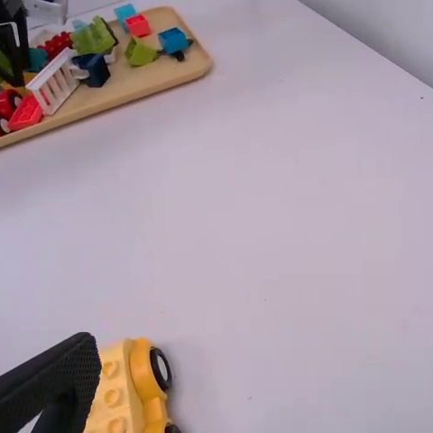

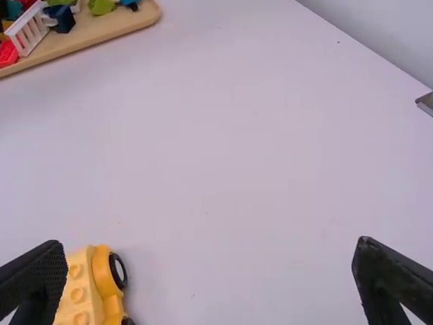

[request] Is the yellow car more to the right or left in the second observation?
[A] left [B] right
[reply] [A] left
